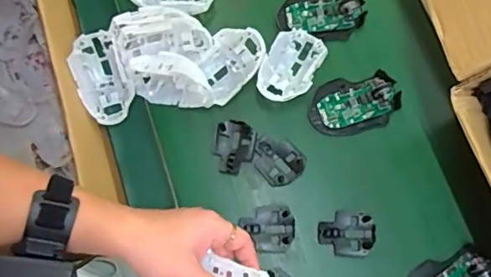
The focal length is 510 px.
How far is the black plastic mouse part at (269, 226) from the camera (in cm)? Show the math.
Edges: (237, 224), (295, 224)
Physical size ≈ 6.8 cm
Size in the image = 295 − 237 = 58 px
Depth = focal length × physical size ÷ size in the image = 510 × 6.8 ÷ 58 = 59.8 cm
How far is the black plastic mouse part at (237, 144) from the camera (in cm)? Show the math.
Edges: (234, 120), (234, 175)
Physical size ≈ 6.8 cm
Size in the image = 175 − 120 = 55 px
Depth = focal length × physical size ÷ size in the image = 510 × 6.8 ÷ 55 = 63.1 cm
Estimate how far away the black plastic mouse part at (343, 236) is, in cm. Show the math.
Edges: (317, 233), (375, 233)
Physical size ≈ 6.9 cm
Size in the image = 375 − 317 = 58 px
Depth = focal length × physical size ÷ size in the image = 510 × 6.9 ÷ 58 = 60.7 cm
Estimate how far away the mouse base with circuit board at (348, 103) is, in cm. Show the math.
Edges: (307, 114), (401, 94)
Physical size ≈ 12.2 cm
Size in the image = √((401 − 307)² + (114 − 94)²) = 96 px
Depth = focal length × physical size ÷ size in the image = 510 × 12.2 ÷ 96 = 64.8 cm
